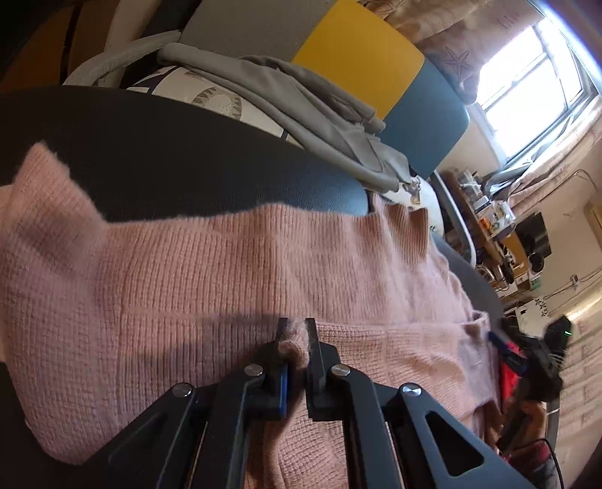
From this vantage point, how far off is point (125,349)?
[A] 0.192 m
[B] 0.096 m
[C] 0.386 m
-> B
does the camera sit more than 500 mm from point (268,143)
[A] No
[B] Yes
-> A
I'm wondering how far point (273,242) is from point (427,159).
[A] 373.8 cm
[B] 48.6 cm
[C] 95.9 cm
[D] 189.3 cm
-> C
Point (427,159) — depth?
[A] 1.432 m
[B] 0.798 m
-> B
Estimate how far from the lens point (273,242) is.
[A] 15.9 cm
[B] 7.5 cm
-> A
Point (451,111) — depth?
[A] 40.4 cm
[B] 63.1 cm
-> B
